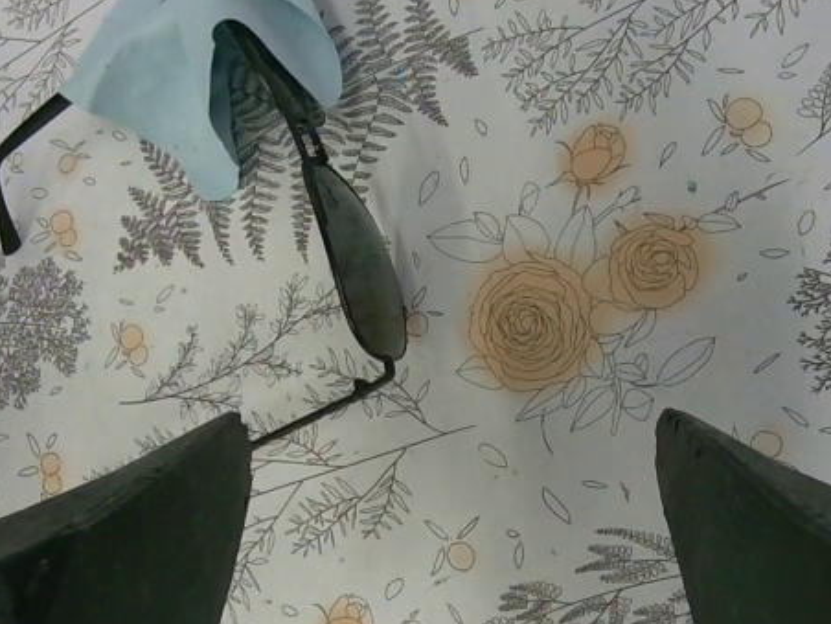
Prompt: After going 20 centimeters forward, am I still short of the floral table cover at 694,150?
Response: No.

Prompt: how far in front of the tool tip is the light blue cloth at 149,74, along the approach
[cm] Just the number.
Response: 14.8

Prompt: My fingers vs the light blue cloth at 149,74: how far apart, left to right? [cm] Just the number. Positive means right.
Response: -10.4

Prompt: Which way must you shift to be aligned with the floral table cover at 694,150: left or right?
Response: right

